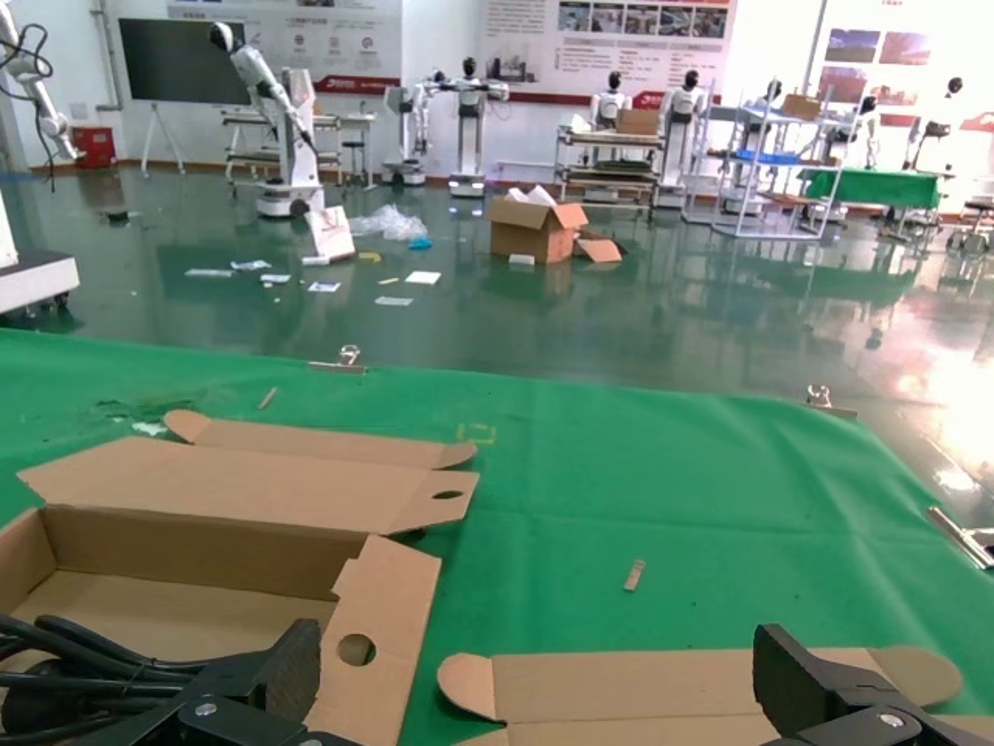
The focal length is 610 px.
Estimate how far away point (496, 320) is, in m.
3.093
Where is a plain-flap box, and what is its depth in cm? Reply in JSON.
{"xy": [539, 232], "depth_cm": 397.8}
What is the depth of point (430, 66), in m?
5.439
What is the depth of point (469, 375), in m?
0.751
